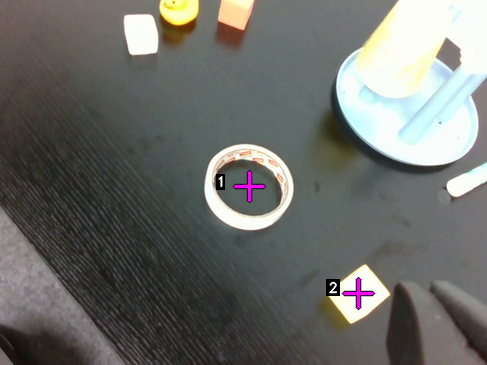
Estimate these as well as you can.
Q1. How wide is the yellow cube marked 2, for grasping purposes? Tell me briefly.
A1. Around 1.8 in across.

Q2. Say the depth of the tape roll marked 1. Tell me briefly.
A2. 19.5 in.

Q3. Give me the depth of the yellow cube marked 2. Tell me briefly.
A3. About 16.7 in.

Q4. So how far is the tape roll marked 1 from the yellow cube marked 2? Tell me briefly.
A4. Approximately 6.2 in.

